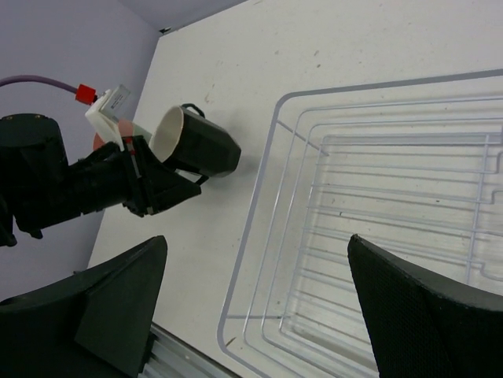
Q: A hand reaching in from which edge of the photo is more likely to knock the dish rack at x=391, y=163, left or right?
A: right
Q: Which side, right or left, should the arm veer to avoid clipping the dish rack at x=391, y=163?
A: left
